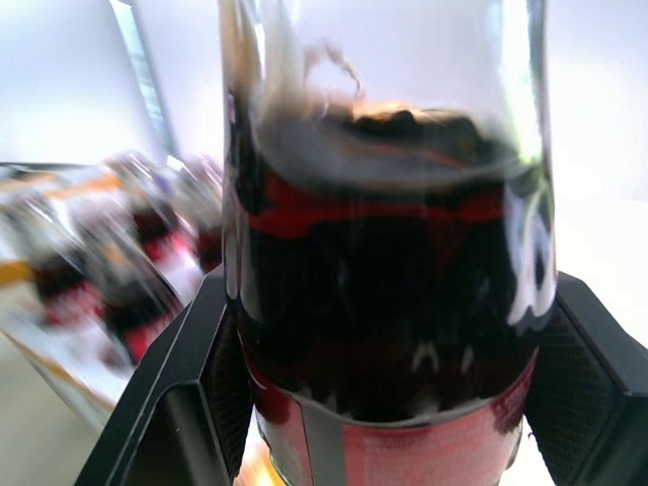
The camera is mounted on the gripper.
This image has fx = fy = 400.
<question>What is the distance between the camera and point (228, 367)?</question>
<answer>0.064 m.</answer>
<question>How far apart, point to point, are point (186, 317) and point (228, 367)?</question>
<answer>0.011 m.</answer>
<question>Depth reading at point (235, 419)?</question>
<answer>0.066 m.</answer>
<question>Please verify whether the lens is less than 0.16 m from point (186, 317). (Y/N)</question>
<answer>Y.</answer>
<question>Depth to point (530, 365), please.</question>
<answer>0.063 m.</answer>
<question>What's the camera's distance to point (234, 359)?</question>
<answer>0.065 m.</answer>
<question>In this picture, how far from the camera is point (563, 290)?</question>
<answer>0.069 m.</answer>
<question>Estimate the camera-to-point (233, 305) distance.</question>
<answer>0.066 m.</answer>
